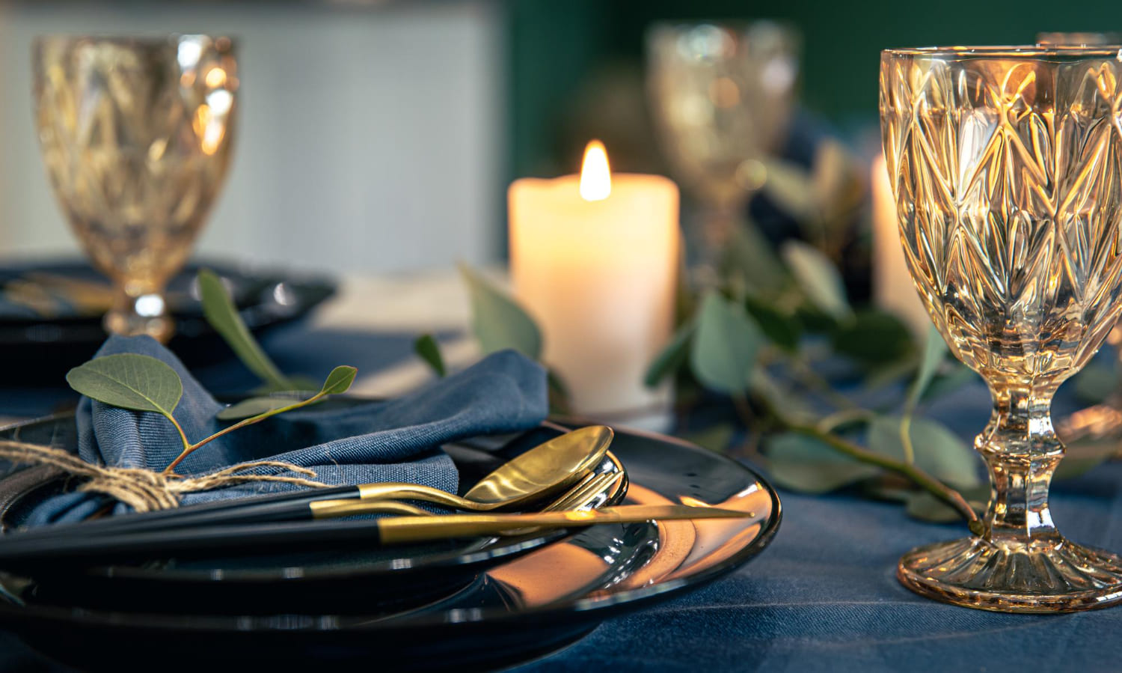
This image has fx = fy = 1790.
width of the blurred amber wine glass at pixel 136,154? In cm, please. 8.2
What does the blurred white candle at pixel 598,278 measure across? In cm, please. 7.3
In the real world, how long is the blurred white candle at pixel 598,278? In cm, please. 12.0
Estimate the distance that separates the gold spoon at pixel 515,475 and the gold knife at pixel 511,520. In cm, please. 5.0
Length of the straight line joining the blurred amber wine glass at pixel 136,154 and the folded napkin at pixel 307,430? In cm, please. 26.2
